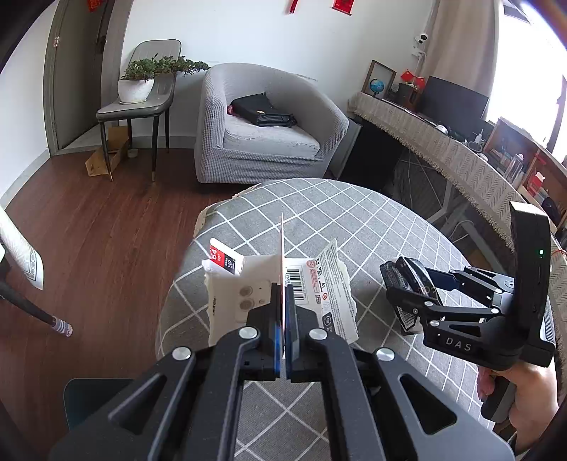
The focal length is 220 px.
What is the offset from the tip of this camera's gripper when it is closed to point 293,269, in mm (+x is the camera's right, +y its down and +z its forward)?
(9, -11, 20)

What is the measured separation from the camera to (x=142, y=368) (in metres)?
0.451

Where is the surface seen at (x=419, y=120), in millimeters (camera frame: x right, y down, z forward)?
(725, -604, 858)

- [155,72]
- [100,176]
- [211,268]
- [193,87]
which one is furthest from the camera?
[193,87]

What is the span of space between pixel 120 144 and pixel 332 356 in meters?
1.695

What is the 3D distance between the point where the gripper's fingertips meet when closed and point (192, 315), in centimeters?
7.3

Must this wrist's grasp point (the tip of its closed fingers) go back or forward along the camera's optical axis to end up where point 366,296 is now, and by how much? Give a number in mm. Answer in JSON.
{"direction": "forward", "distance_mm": 71}

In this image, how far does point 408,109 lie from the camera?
125.9 cm

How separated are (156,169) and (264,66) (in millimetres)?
942

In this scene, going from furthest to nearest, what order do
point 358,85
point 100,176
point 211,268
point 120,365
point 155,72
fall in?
point 358,85 > point 100,176 > point 155,72 > point 120,365 > point 211,268

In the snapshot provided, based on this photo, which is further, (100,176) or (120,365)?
(100,176)

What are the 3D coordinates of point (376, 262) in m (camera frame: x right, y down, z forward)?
(0.113, 0.032, 0.242)

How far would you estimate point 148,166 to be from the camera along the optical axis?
1147mm

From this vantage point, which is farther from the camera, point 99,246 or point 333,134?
point 333,134

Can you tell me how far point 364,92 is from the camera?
51.40 inches

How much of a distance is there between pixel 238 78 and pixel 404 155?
4.401 ft

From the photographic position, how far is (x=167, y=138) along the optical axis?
1.244 m

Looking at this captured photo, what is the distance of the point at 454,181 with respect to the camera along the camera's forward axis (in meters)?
0.710

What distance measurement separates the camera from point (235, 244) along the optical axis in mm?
205

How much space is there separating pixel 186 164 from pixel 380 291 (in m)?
1.368

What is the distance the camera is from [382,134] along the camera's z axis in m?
1.322

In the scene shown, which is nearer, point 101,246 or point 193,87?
point 101,246

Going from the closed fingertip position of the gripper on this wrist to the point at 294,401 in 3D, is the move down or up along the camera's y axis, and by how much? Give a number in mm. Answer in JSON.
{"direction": "down", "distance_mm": 80}

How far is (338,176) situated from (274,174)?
2.346 feet

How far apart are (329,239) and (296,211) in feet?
0.180

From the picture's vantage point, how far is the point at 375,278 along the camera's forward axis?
0.727ft

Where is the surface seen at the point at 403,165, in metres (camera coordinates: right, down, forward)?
(0.966, -0.557, 1.481)
